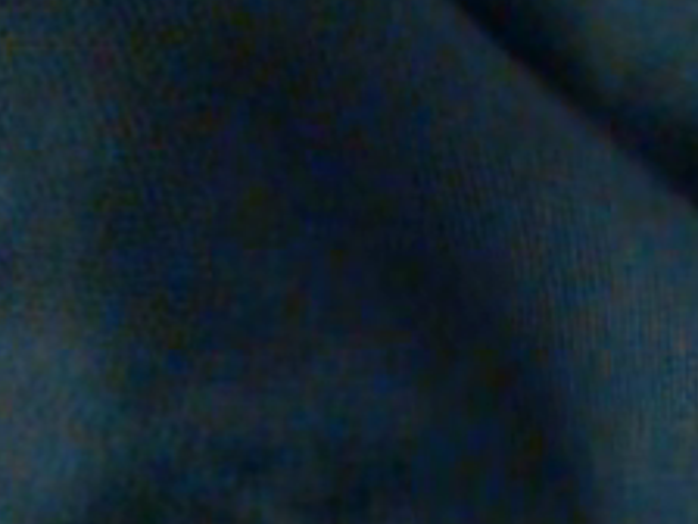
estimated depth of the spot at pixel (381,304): 104 millimeters
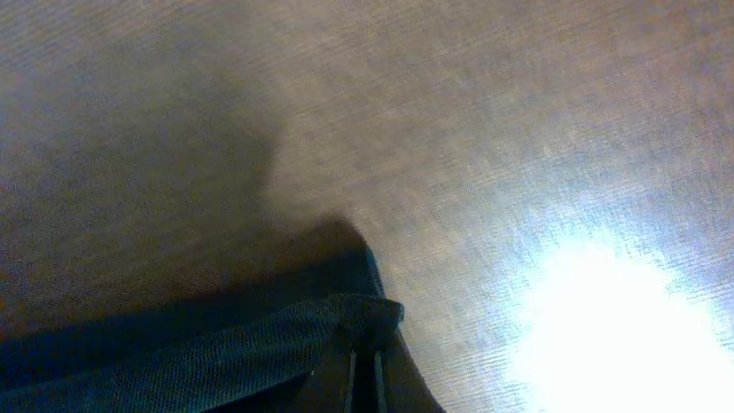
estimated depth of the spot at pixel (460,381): 175 millimeters
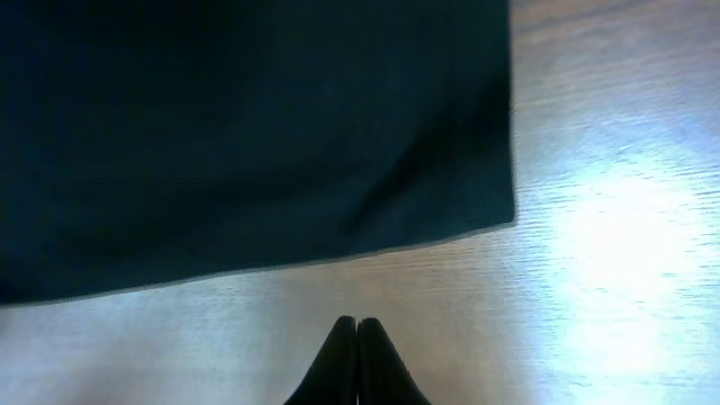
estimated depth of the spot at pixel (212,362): 256 millimeters
